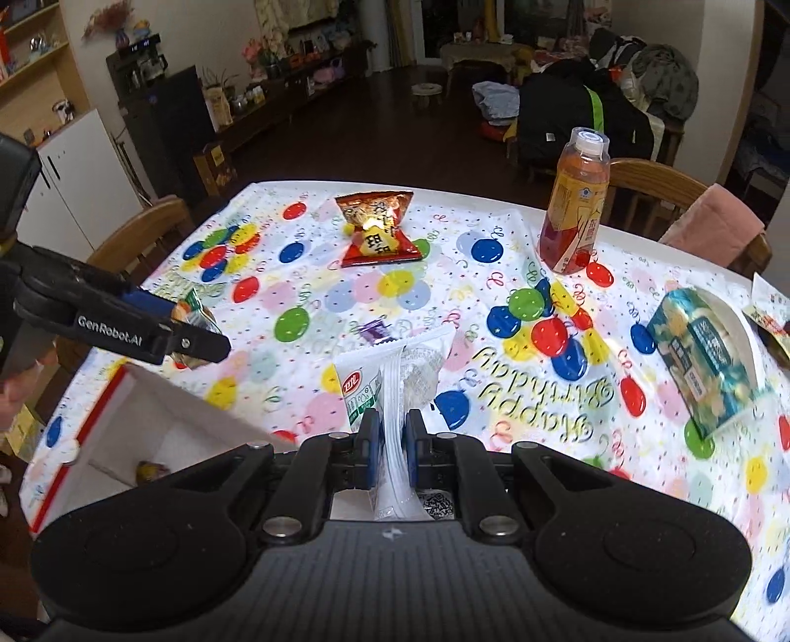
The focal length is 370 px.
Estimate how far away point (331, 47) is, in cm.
316.8
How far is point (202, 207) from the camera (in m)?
2.107
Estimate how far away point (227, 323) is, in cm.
44.3
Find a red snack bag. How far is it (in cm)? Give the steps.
Location: (376, 215)
Opposite edges: (376, 192), (382, 263)
Apparent span = √((382 − 376)² + (263 − 192)²) = 71 px
Physical span ≈ 9.6 cm
Distance = focal length × physical span / apparent span = 370 × 9.6 / 71 = 50.0 cm
